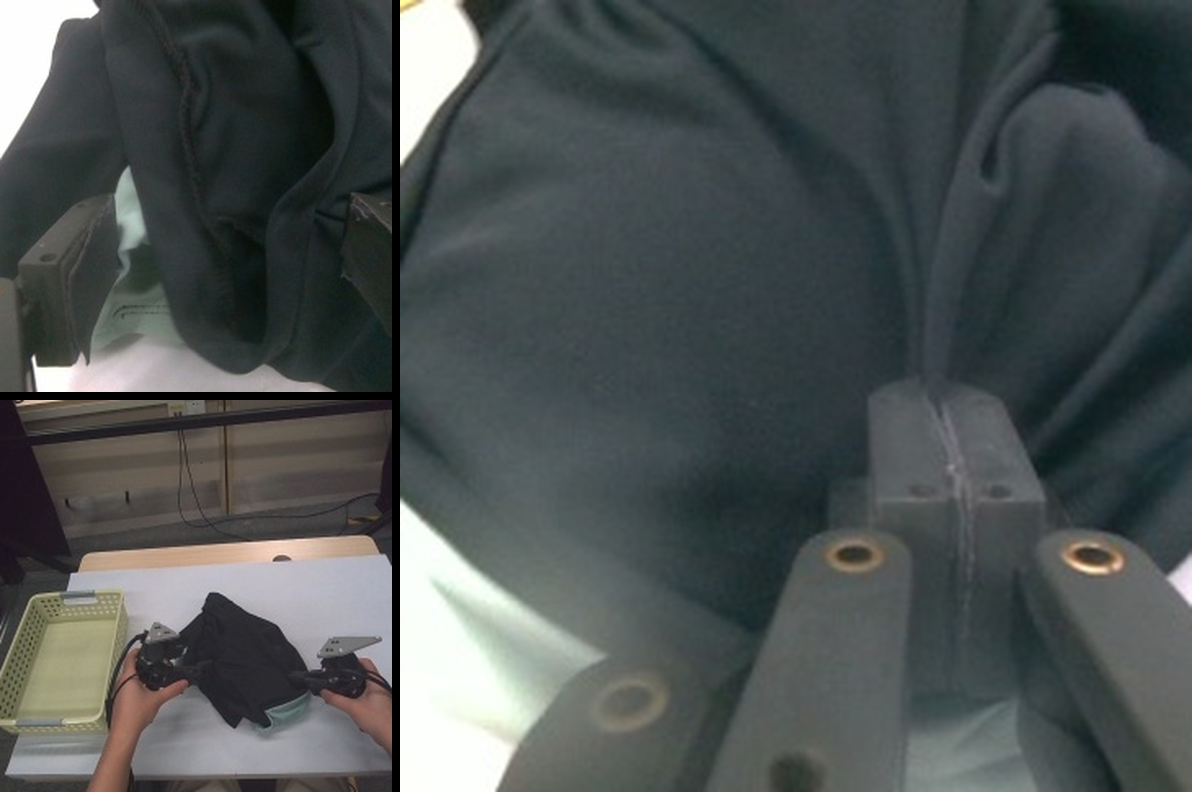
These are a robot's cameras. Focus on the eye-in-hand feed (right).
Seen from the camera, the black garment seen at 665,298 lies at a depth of 14.7 centimetres.
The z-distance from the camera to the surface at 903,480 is 8.3 centimetres.
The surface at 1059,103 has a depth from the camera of 14.2 centimetres.
